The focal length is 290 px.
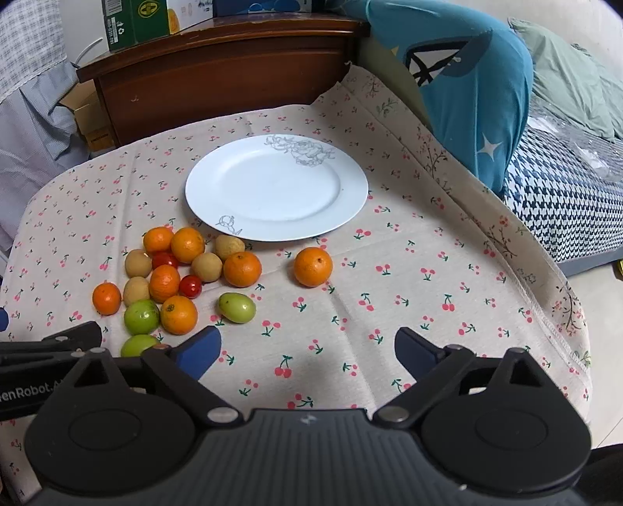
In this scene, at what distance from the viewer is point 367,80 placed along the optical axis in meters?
0.370

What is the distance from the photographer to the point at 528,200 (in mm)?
307

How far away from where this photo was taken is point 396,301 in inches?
9.45

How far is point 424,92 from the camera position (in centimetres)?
25.6

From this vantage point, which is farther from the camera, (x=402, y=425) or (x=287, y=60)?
(x=287, y=60)

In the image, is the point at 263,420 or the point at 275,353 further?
the point at 275,353

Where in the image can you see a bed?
(568, 187)

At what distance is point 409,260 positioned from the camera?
266mm

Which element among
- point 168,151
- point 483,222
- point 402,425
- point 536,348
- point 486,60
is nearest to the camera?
point 402,425

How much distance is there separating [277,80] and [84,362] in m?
0.490

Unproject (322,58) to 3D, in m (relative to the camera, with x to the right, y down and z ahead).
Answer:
(0.024, -0.340, 0.398)

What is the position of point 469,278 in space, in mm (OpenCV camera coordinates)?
(160, 17, 254)

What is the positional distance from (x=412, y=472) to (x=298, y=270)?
0.668ft

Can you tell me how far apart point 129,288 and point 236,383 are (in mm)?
125

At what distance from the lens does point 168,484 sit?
0.110 ft

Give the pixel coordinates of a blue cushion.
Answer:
(467, 90)

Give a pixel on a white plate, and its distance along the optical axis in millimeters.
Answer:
(276, 189), 317 millimeters

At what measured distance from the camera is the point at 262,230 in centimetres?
26.3

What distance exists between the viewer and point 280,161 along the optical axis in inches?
13.88

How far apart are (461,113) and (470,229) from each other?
0.121m
